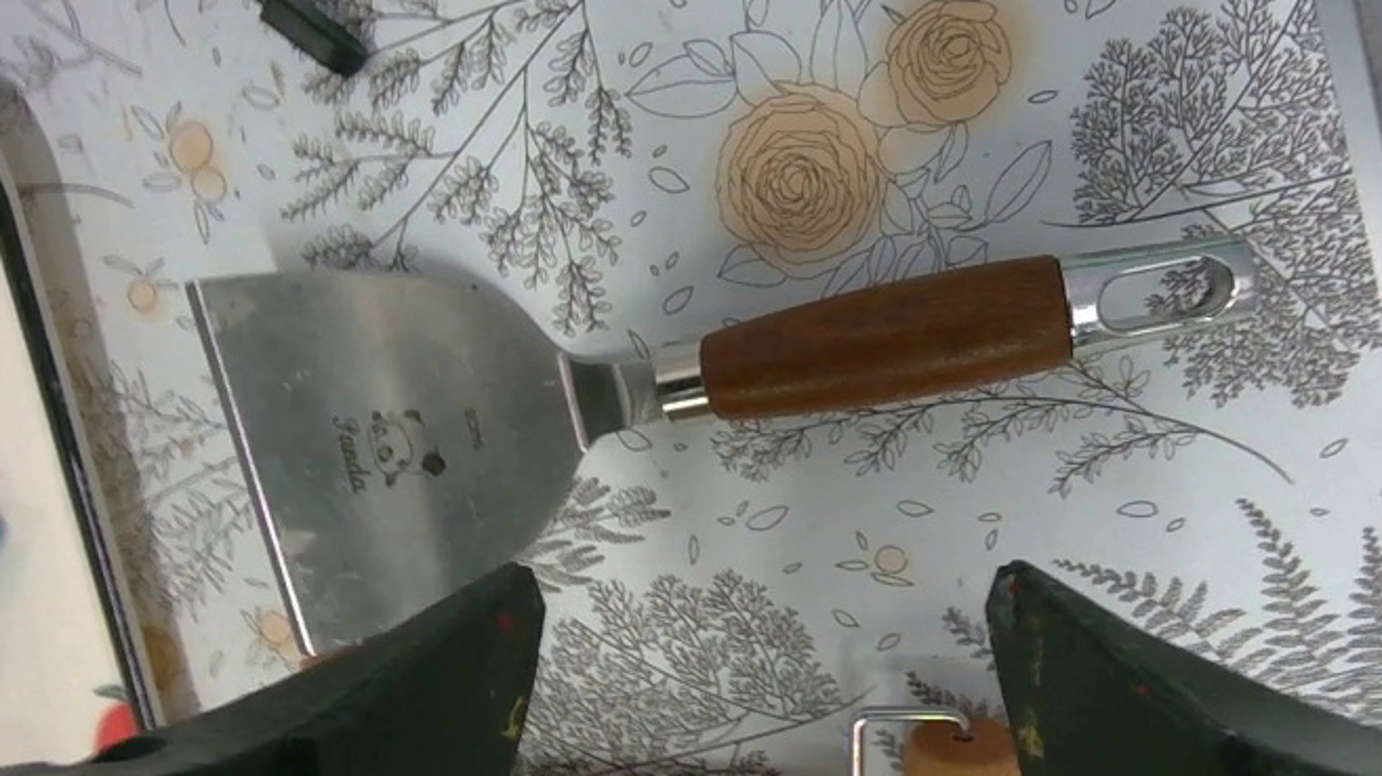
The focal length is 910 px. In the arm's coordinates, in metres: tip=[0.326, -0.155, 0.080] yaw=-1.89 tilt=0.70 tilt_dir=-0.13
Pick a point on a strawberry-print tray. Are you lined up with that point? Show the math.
Strawberry-print tray: at (13, 690)
Going straight down, the gripper lands at: (817, 487)
Gap right in the picture ~ -0.245 m
Gap up in the picture ~ -0.069 m
Picture right, in the arm's axes = (cos(yaw), sin(yaw)) = (cos(-1.89), sin(-1.89)) = (-0.314, -0.949)
Picture up, in the arm's axes = (-sin(yaw), cos(yaw)) = (0.949, -0.314)
Move = gap right * picture right + gap up * picture up = -0.245 * (-0.314, -0.949) + (-0.069) * (0.949, -0.314) = (0.011, 0.254) m
Target = tip + move = (0.326, -0.155) + (0.011, 0.254) = (0.337, 0.099) m
Length of the move = sqrt(0.011**2 + 0.254**2) = 0.254 m
Lined up (within 0.02 m)? 0.254 >= 0.02, so no
